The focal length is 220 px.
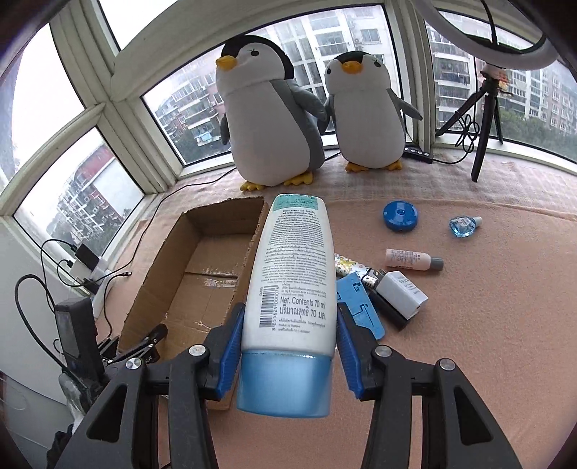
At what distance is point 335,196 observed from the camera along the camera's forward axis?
1.146 ft

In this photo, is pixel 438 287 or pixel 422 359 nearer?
pixel 422 359

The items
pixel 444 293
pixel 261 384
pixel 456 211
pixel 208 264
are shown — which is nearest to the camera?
pixel 261 384

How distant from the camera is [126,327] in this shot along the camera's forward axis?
0.231m

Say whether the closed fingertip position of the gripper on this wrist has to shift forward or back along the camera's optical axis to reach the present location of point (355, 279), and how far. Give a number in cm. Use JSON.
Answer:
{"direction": "forward", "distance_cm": 10.1}

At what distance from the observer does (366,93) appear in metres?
0.258

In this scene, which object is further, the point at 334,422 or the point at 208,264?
the point at 208,264

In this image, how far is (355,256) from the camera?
0.877 ft

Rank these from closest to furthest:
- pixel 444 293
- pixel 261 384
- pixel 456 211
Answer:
1. pixel 261 384
2. pixel 444 293
3. pixel 456 211

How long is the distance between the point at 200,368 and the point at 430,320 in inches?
8.54

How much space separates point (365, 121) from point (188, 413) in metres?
0.380

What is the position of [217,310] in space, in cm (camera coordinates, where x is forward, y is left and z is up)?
(27.5, 9.5, -7.8)

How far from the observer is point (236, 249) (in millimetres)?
332

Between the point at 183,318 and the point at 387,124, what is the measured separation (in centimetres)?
42.7

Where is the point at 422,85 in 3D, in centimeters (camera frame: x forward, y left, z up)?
(25.1, -22.7, 28.4)

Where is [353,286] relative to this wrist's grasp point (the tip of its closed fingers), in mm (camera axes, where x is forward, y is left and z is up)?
(99, -67, -1)

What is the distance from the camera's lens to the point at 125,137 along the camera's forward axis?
0.448m

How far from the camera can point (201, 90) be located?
1.340 feet

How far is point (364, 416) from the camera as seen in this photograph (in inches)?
6.14

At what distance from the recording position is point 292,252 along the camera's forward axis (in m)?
0.111

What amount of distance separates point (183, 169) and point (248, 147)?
383 millimetres

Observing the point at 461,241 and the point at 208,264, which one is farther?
the point at 208,264

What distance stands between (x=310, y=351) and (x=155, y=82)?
0.654m

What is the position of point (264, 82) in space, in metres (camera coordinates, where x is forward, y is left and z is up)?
(0.277, 0.040, 0.265)

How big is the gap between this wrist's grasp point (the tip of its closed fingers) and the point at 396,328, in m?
0.135

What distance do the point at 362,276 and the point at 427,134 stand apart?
320 millimetres

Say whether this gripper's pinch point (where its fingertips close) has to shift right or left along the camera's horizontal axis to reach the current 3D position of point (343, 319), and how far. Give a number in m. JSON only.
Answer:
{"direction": "right", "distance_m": 0.024}
